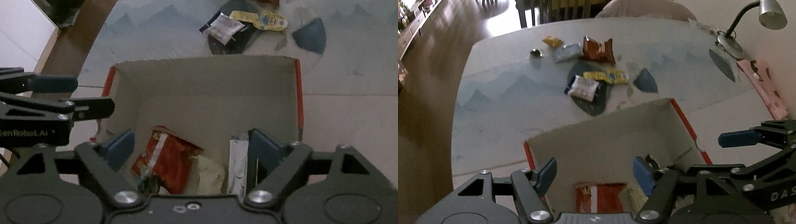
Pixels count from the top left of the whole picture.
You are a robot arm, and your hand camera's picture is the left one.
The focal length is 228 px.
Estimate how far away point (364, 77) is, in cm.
32.6
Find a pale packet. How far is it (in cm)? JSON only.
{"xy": [210, 171], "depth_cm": 31.6}
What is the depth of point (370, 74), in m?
0.325
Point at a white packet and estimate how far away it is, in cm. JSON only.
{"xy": [238, 164], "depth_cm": 30.4}
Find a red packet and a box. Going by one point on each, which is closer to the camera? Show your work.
Red packet: pixel (169, 159), depth ≈ 32.1 cm
Box: pixel (298, 91), depth ≈ 24.7 cm
Compare the depths: 24.7 < 32.1
Closer: box
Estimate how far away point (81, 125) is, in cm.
43.8
